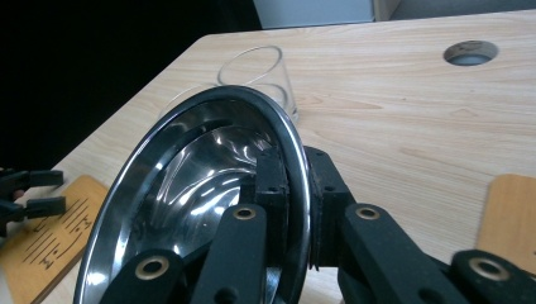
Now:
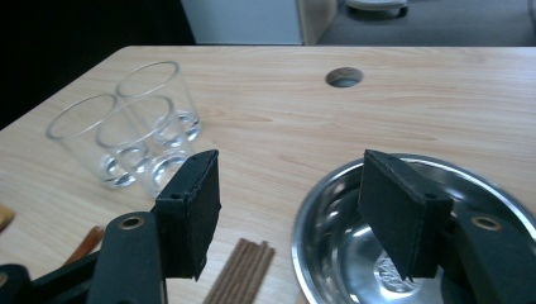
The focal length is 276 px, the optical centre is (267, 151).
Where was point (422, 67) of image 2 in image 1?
out of view
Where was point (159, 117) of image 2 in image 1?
hidden
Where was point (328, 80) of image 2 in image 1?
[445, 58]
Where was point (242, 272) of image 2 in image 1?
hidden
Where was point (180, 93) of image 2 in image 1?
[282, 80]
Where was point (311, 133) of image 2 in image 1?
[437, 122]
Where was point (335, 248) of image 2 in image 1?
hidden
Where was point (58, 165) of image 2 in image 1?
hidden
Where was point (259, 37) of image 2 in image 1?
[325, 17]
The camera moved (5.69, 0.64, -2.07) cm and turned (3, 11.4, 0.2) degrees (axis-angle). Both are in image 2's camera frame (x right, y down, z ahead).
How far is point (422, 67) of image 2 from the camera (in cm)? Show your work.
In image 1: out of view, so can't triangulate
Depth ~ 34.6 cm
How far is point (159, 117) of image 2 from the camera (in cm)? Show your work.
In image 1: hidden, so can't triangulate
Depth ~ 29.8 cm
